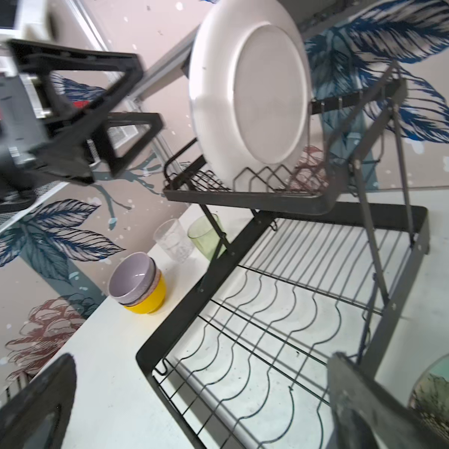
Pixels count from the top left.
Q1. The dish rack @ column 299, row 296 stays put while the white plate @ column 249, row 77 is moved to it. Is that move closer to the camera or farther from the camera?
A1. farther

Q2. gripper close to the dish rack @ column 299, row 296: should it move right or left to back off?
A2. left

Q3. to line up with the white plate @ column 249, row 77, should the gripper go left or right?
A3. right

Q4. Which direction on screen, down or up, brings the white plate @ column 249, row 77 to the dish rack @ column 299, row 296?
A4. down

